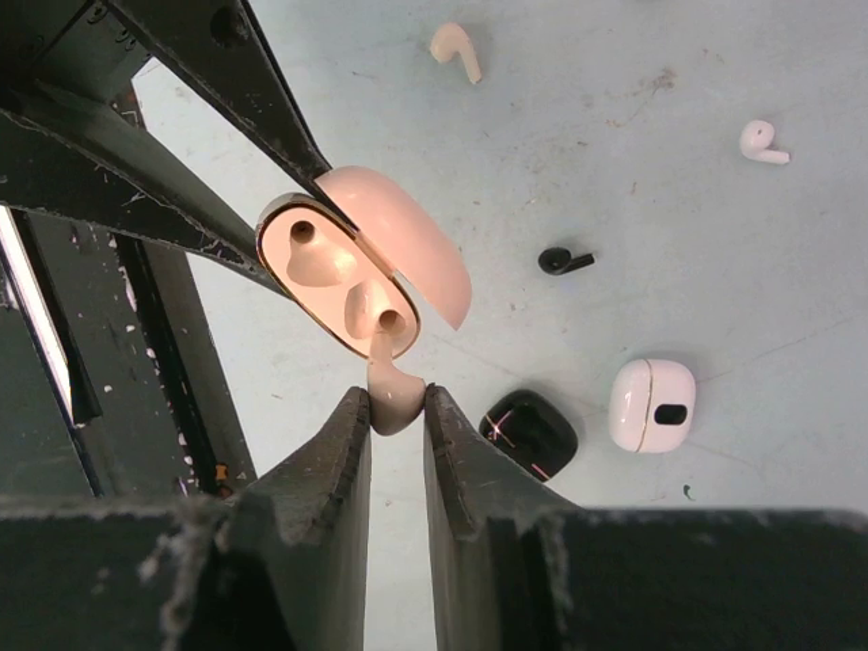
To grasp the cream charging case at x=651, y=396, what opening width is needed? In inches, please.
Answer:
1.7 inches
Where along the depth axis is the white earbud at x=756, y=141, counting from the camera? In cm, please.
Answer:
29.8 centimeters
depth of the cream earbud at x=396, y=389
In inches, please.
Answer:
5.3 inches
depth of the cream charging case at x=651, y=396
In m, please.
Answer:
0.316 meters
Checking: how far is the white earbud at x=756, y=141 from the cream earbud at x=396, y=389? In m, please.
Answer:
0.269 meters
